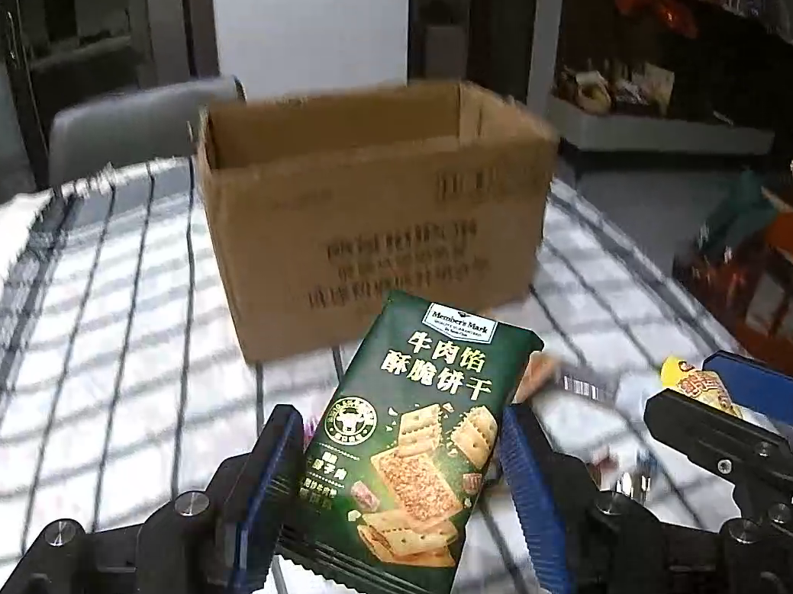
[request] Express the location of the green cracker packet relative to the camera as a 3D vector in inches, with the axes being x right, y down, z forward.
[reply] [0.0, 1.4, 4.4]
